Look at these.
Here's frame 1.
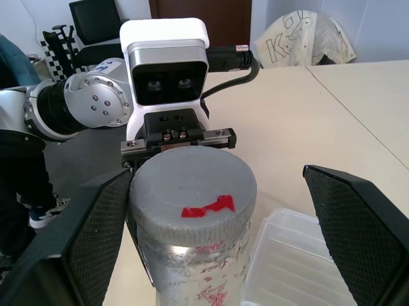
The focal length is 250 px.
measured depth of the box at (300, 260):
25.1 centimeters.
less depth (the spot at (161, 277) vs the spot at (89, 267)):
The spot at (89, 267).
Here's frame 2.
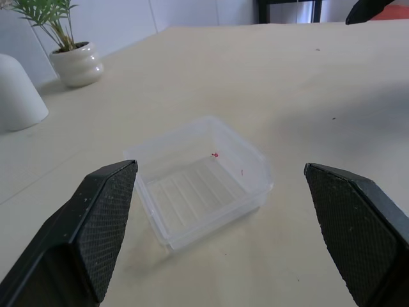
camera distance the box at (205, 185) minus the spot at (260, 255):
7.0 centimeters.
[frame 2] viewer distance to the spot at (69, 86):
59.3 centimeters.
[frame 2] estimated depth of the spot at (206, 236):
20.4 centimeters.
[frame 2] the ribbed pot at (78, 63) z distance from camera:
56.0 centimeters.
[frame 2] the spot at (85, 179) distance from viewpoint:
7.5 centimeters.
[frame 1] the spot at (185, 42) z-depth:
13.5 centimeters.
